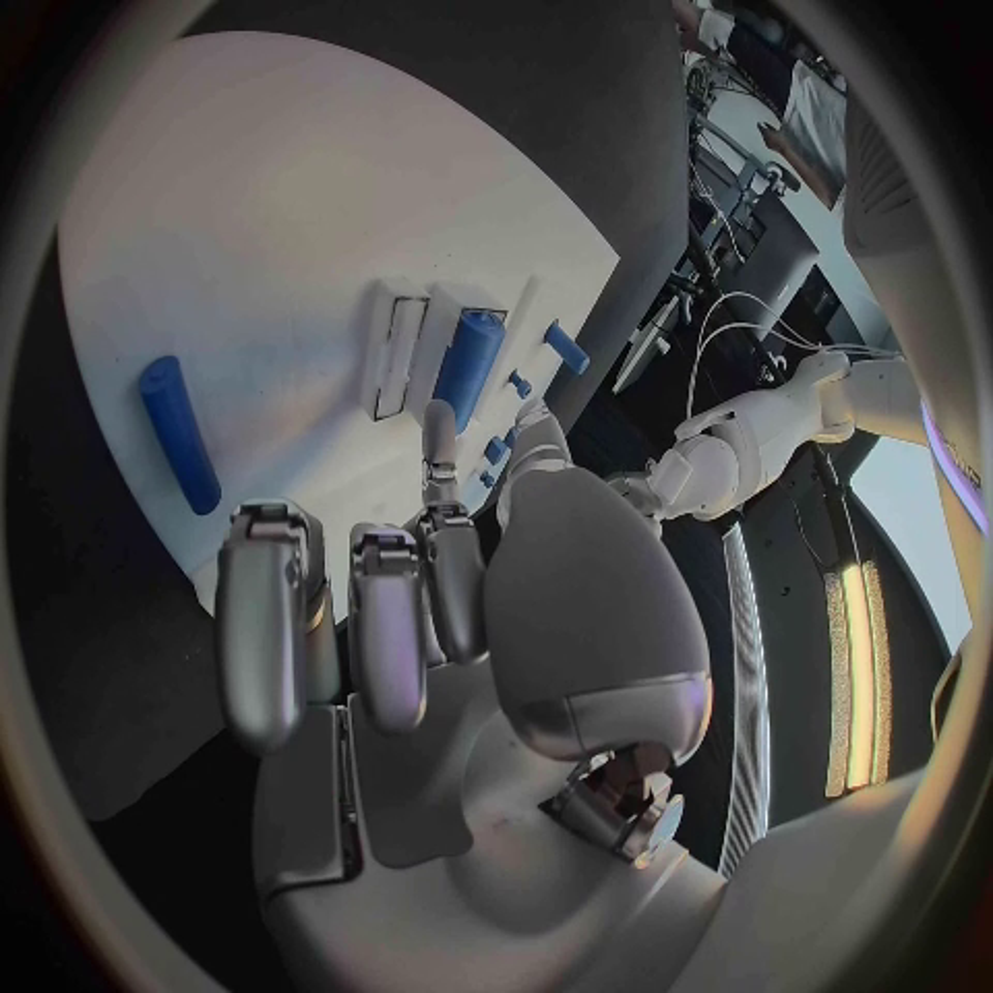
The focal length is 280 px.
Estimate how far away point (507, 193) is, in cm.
10.7
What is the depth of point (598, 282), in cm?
25.1
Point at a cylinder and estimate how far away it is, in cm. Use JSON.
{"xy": [464, 367], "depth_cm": 13.8}
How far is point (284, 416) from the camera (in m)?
0.100
